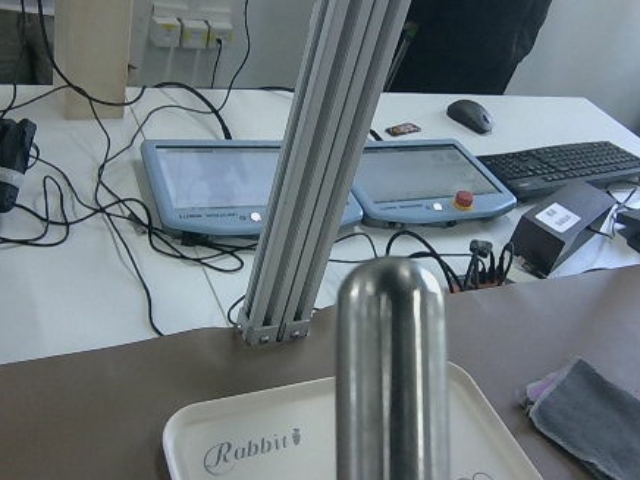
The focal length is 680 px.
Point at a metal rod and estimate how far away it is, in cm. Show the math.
Pixel: (392, 410)
Edges: (336, 418), (446, 416)
Span in the image = √((446 − 336)² + (418 − 416)²) = 110 px
Actual span ≈ 2.1 cm
Depth = focal length × actual span ÷ span in the image = 680 × 2.1 ÷ 110 = 13.0 cm
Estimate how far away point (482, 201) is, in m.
1.143
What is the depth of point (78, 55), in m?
1.045
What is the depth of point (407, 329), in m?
0.126
